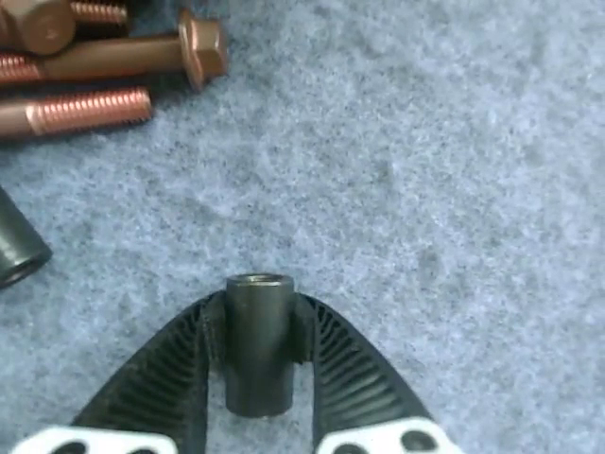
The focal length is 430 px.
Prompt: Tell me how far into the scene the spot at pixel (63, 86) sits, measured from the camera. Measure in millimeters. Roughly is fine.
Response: 118

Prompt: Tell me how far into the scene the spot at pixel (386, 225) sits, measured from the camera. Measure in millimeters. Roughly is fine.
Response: 125

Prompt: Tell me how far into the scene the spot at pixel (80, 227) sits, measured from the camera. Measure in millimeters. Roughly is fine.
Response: 120

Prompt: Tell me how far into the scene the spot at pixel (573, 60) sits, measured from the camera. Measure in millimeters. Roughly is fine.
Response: 128

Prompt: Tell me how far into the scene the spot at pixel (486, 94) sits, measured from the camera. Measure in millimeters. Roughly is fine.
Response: 126

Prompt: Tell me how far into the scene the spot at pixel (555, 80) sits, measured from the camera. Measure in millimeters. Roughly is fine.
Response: 128

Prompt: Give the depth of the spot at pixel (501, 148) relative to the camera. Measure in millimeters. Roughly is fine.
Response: 127

